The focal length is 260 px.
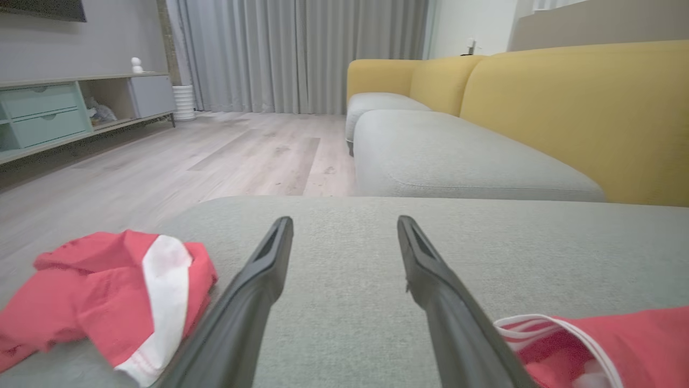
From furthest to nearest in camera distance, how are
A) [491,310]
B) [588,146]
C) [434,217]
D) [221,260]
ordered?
[588,146] → [434,217] → [221,260] → [491,310]

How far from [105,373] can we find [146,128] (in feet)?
10.257

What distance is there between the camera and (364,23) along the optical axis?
3200mm

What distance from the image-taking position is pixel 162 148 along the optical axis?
1962 millimetres

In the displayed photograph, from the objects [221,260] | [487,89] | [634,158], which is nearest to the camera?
[221,260]

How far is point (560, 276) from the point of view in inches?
9.95

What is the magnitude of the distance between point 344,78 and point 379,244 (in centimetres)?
362.0

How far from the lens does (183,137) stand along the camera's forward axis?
2.279 metres

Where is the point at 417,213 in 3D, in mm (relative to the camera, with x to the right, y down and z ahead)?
(105, 12, 377)

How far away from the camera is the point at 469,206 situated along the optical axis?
40.5cm

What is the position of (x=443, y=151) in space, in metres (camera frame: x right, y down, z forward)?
(0.271, -0.148, 0.723)

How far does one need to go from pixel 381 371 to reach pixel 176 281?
0.164 metres

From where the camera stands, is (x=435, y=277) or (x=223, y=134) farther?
(x=223, y=134)

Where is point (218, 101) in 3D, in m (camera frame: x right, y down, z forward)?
(-1.728, -1.424, 3.562)

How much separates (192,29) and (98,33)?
136.3 cm

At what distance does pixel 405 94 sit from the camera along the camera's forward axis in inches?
106.70

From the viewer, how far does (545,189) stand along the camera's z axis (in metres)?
0.601

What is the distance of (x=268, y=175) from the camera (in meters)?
1.524

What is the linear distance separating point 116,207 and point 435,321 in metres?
1.504

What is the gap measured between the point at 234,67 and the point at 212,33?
1.461 feet

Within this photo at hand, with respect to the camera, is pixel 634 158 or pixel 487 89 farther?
pixel 487 89

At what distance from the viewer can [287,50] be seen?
3.309m

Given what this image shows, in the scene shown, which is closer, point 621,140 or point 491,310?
point 491,310
